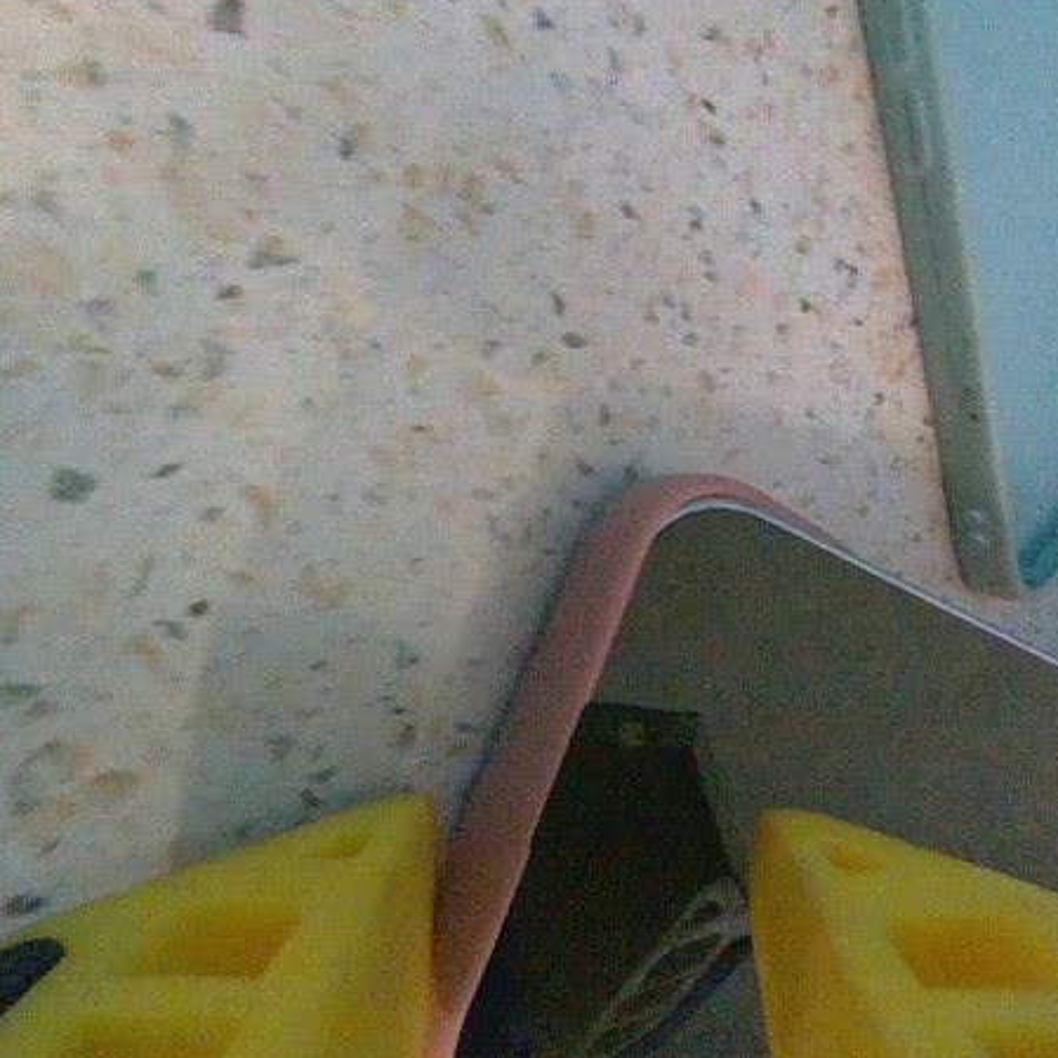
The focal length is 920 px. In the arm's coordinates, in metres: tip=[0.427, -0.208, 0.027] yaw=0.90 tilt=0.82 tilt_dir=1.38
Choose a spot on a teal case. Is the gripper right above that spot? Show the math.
Teal case: pixel (1012, 74)
Where the gripper would land: (573, 844)
Error right in the picture ≈ 0.101 m
Error up in the picture ≈ 0.100 m
Picture right, in the arm's axes = (cos(yaw), sin(yaw)) = (cos(0.90), sin(0.90)) = (0.622, 0.783)
Picture up, in the arm's axes = (-sin(yaw), cos(yaw)) = (-0.783, 0.622)
Move = error right * picture right + error up * picture up = 0.101 * (0.622, 0.783) + 0.100 * (-0.783, 0.622) = (-0.015, 0.141) m
Target = tip + move = (0.427, -0.208) + (-0.015, 0.141) = (0.412, -0.067) m
Length of the move = sqrt((-0.015)^2 + 0.141^2) = 0.142 m
Lined up (within 0.02 m)? 0.142 >= 0.02, so no
